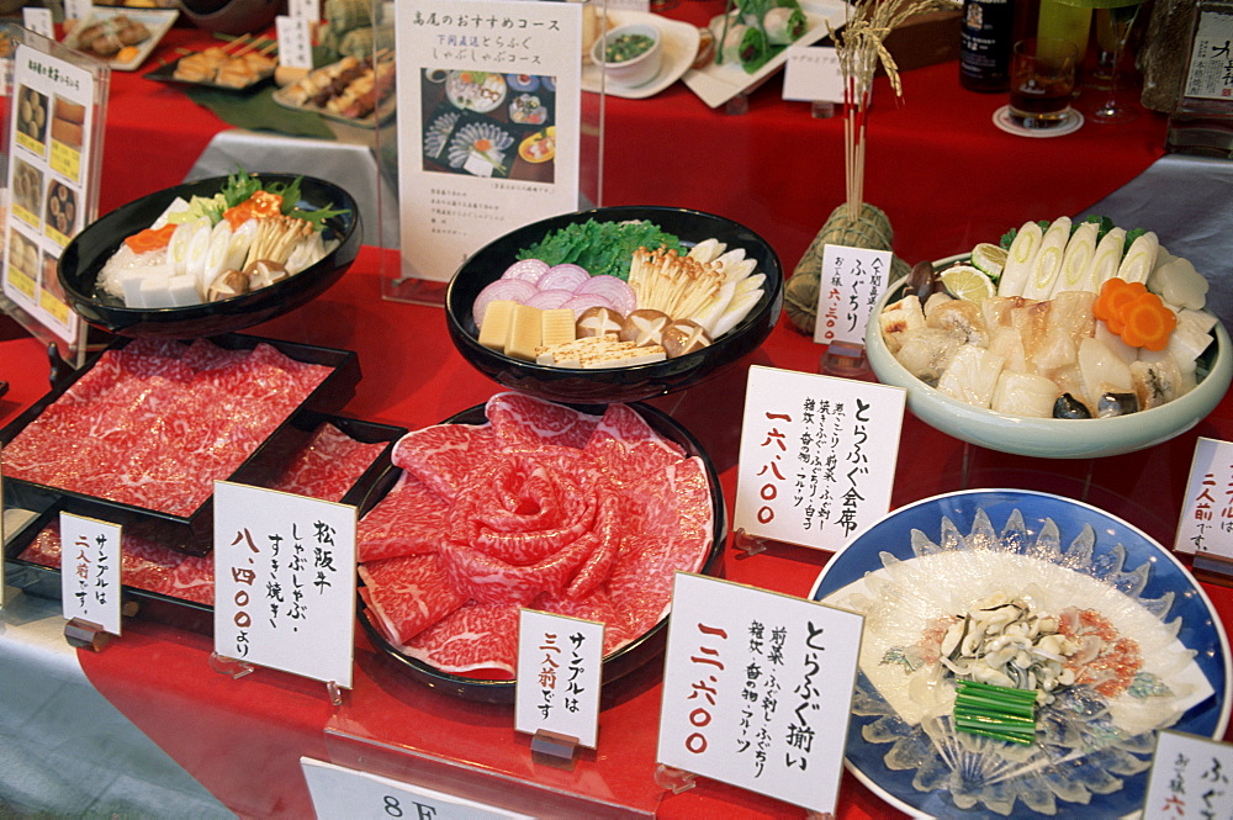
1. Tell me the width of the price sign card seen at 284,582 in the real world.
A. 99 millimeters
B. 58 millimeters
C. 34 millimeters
A.
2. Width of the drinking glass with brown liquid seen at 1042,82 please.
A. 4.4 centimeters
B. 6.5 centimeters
B.
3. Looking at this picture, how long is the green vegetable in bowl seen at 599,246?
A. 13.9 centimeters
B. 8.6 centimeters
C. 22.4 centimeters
A.
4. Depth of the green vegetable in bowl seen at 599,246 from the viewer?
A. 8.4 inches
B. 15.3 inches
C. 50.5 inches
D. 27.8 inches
C.
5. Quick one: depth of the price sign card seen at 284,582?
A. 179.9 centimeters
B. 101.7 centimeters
B.
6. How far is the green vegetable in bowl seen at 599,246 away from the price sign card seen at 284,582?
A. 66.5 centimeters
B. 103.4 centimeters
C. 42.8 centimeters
C.
